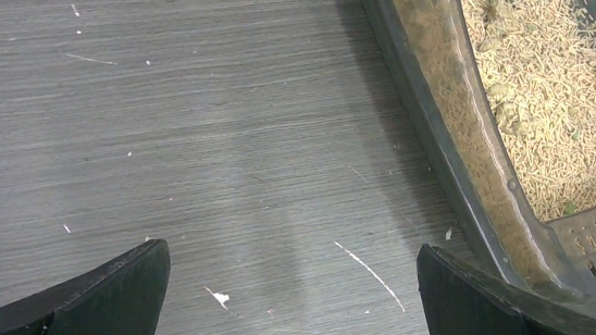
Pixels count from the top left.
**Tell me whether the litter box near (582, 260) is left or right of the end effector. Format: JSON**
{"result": "right"}

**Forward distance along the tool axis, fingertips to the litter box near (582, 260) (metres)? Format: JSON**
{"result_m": 0.066}

